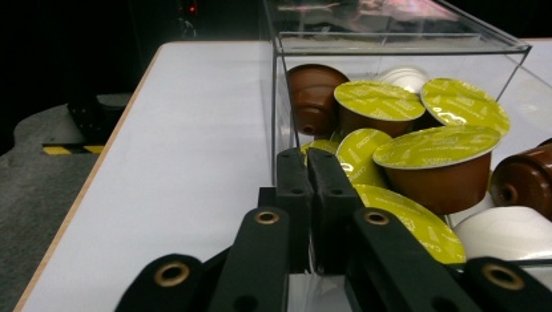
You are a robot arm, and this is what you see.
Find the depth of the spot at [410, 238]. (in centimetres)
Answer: Roughly 6.2 cm.
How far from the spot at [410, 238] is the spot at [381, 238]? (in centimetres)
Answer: They're about 0.6 cm apart.
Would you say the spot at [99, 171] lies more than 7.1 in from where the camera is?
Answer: Yes.
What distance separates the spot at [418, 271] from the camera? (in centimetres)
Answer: Roughly 5.2 cm from the viewpoint.
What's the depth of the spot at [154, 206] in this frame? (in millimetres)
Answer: Close to 273 mm.
